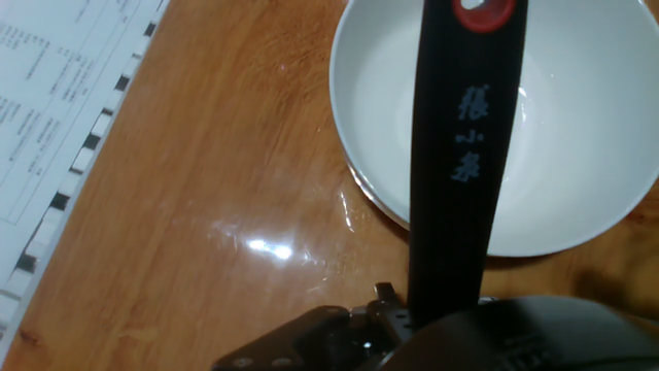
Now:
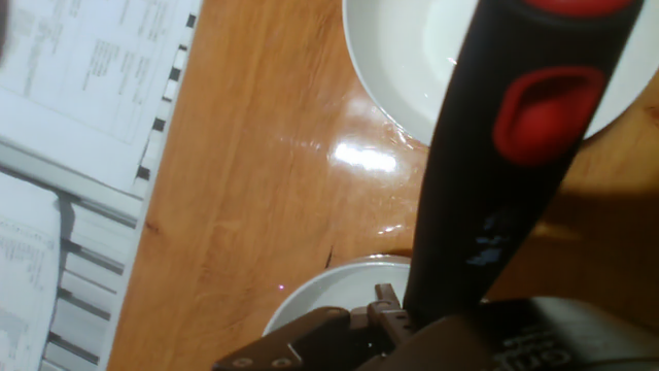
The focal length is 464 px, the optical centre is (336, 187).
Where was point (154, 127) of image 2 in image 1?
[53, 204]
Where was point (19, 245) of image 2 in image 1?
out of view
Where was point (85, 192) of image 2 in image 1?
out of view
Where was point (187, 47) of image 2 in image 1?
[113, 112]
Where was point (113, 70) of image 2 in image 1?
[8, 131]
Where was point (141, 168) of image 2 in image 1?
[25, 256]
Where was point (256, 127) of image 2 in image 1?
[193, 209]
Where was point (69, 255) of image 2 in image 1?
out of view
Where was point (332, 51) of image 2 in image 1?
[292, 129]
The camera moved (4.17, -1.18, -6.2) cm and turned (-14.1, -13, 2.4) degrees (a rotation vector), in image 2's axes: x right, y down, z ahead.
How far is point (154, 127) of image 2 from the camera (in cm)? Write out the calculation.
In image 1: (53, 204)
Lens distortion: small
Corrected for the turn = (53, 204) rotated by (14.1, 13, -2.4) degrees = (177, 101)
Parallax in y = 101 - 127 = -26 px
Pixels from centre = 101 - 187 = -86 px
Depth = (focal length * move down - pixels from centre * move ahead) / parallax = (464 * (-1.18) - (-86) * (-6.2)) / (-26) = (-547.52 - 533.2) / (-26) = -1080.72 / (-26) = 41.6 cm
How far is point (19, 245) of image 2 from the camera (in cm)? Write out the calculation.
In image 1: out of view, so can't triangulate
Depth by eye: about 44.3 cm
